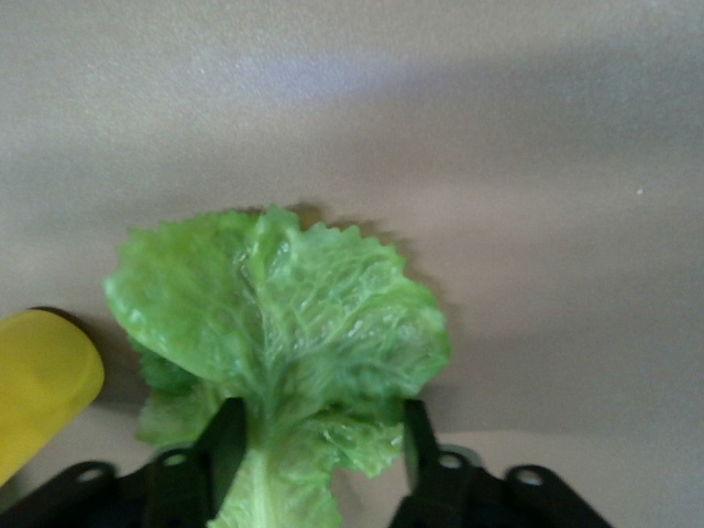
Which direction, right or left, is a sideways-moving arm going if it passes over the lettuce before the yellow bottle located at column 52, row 374?
a) left
b) right
a) left
Would denying that the lettuce is to the left of the yellow bottle located at column 52, row 374 be a mistake?
a) no
b) yes
a) no
